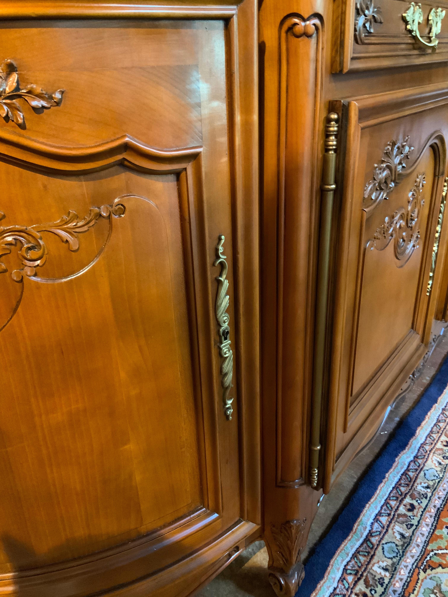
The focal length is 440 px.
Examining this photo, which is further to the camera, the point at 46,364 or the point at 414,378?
the point at 414,378

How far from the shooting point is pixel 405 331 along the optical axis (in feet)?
3.34

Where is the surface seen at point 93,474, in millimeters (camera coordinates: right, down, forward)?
(-155, 209, 524)

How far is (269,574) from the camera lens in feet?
2.61

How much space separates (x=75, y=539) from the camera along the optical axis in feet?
1.80

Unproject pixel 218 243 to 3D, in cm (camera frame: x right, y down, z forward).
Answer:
(-1, -6, 51)

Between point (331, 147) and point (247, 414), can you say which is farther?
point (247, 414)

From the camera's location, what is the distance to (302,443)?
27.0 inches

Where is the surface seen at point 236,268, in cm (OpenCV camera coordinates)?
(2, -4, 54)

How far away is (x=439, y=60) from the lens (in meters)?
0.74

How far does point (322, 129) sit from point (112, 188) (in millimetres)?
254

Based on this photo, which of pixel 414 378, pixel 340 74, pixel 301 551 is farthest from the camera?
pixel 414 378

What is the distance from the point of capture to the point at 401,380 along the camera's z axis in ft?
3.30

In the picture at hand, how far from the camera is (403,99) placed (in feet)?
2.10

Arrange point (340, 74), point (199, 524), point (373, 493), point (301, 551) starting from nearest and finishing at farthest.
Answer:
1. point (340, 74)
2. point (199, 524)
3. point (301, 551)
4. point (373, 493)

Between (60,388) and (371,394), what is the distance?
62 cm

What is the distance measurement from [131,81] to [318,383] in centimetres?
47

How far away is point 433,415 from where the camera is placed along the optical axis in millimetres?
1248

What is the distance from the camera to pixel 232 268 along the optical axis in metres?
0.54

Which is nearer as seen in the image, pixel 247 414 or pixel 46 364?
pixel 46 364

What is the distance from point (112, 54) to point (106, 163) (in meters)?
0.09

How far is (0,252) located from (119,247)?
110 millimetres

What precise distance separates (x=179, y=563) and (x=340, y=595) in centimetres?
37
